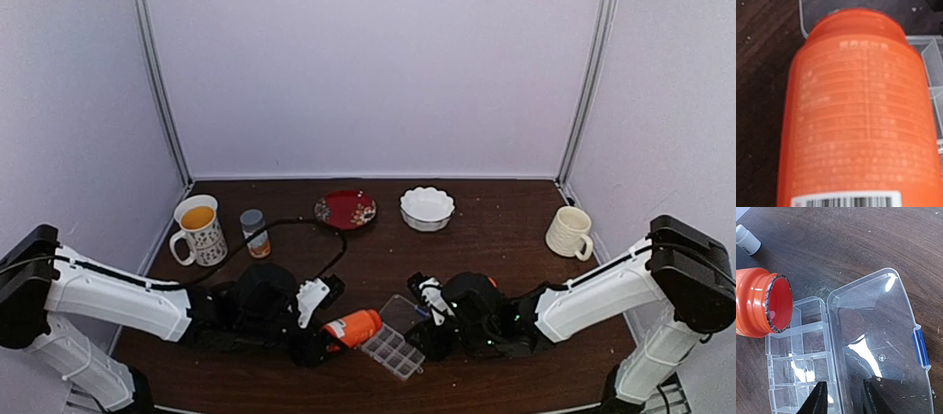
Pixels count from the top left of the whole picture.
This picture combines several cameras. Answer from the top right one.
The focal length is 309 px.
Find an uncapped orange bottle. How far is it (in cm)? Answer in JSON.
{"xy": [861, 171], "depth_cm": 7.0}
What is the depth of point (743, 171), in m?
0.147
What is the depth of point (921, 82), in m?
0.091
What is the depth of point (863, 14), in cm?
10.0
